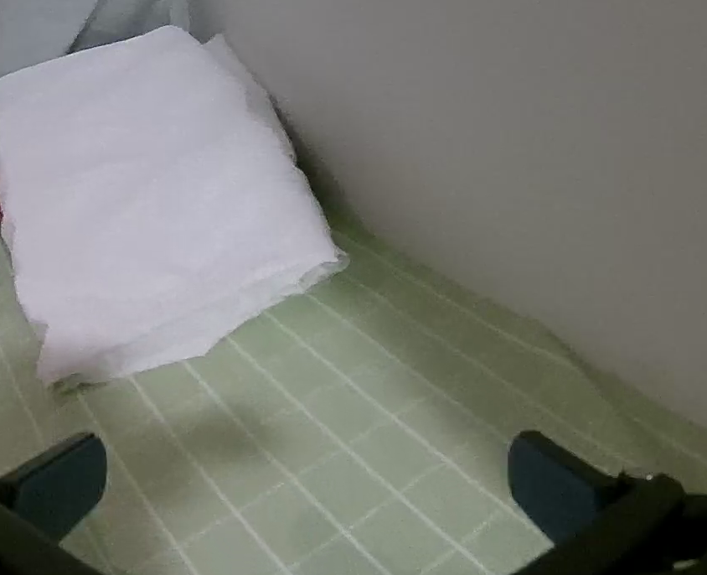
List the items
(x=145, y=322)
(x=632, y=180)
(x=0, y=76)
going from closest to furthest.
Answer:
1. (x=632, y=180)
2. (x=145, y=322)
3. (x=0, y=76)

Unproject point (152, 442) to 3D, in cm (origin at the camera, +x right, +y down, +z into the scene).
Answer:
(-11.5, 9.0, 34.0)

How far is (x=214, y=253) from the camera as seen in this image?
40.2 cm

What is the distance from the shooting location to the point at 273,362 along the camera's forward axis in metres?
0.397

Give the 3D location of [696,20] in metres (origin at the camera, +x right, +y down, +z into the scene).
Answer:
(0.162, -0.123, 0.241)

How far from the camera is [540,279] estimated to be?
39.8cm

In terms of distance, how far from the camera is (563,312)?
0.393 metres

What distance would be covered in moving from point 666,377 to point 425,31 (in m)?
0.265

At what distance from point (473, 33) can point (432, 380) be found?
0.213 meters

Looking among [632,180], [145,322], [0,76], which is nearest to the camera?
[632,180]

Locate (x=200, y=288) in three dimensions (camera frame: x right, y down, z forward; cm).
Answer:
(-9.7, 0.1, 39.1)

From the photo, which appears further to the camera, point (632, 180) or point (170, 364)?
point (170, 364)

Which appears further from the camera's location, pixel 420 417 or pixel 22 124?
pixel 22 124

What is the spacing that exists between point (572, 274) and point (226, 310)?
0.733 ft

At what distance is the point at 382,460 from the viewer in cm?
33.1

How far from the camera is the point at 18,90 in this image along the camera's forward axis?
1.497 feet

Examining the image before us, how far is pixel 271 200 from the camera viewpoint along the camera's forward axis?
1.380 ft

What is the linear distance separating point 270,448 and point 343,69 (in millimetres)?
289

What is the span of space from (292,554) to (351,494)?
1.85 inches

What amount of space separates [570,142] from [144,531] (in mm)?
312

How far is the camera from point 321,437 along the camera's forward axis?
0.344m

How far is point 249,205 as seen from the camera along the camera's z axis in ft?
1.370

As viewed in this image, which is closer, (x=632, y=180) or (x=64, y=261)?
(x=632, y=180)
